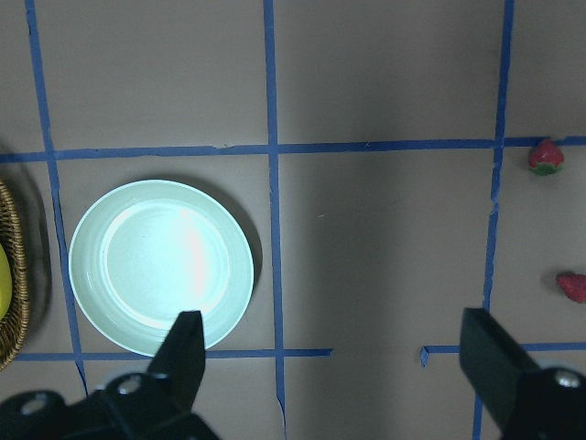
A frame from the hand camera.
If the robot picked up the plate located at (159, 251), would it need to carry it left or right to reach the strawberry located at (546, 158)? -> right
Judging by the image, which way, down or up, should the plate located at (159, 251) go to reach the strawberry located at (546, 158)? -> up
